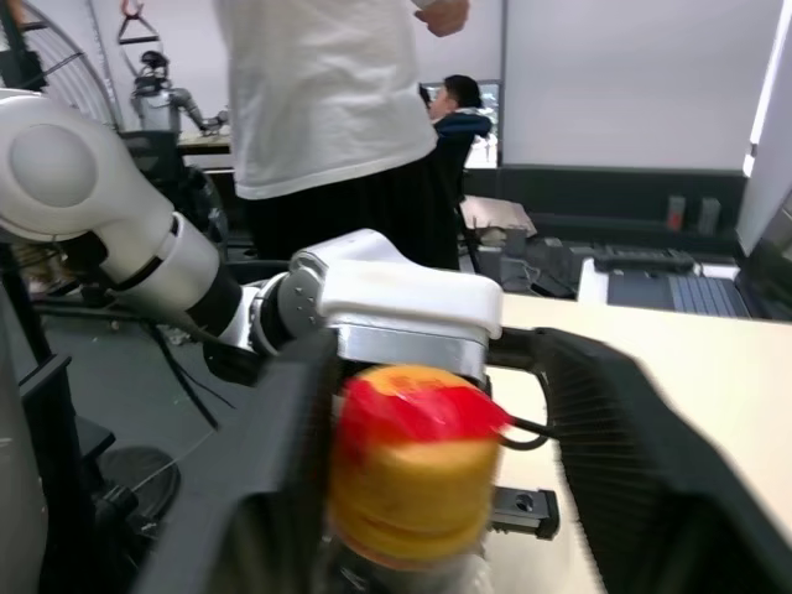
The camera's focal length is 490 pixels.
Estimate the yellow-orange cap's real width, not how big it looks in the image.
3cm.
